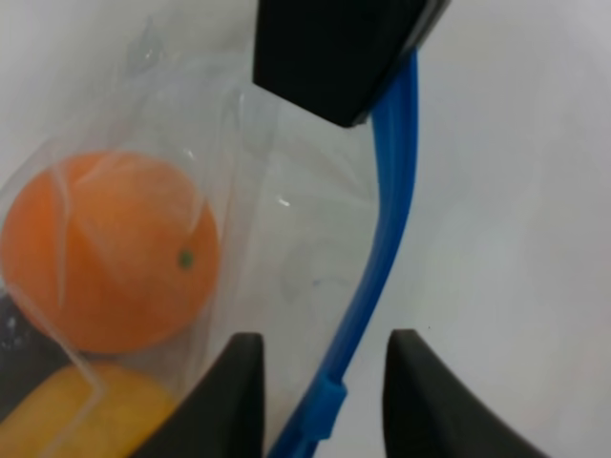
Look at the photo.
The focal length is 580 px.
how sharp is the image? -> a bit blurry and low-res
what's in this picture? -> a wrist camera view of a round orange fruit and something yellow by clear plastic on a pale surface, with a blue strip, a black block-like part and dark gripper fingers in front.
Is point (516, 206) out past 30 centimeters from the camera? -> No.
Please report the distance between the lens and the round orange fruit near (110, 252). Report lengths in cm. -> 24.5 centimeters.
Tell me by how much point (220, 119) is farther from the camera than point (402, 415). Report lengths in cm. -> 16.3 centimeters.
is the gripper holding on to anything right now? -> it doesn't look like it's gripping anything, though a blue strip passes close to its fingers.
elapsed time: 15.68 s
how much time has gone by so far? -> 15.68 seconds
